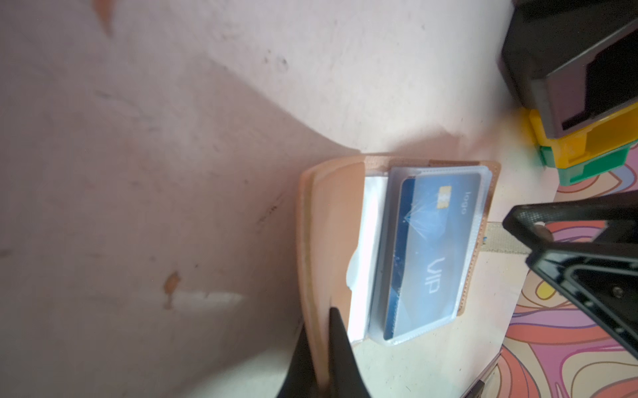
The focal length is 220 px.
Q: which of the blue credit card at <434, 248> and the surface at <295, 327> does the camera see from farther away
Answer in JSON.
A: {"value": "blue credit card at <434, 248>"}
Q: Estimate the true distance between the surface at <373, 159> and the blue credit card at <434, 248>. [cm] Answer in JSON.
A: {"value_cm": 6.9}
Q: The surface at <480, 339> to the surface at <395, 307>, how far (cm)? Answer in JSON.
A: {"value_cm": 38.0}
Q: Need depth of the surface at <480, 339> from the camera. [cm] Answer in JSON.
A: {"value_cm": 37.9}
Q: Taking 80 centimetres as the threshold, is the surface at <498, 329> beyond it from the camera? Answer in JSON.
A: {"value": false}
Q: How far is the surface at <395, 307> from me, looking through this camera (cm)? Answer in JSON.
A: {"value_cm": 12.7}
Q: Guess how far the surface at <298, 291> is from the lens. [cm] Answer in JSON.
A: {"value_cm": 9.4}
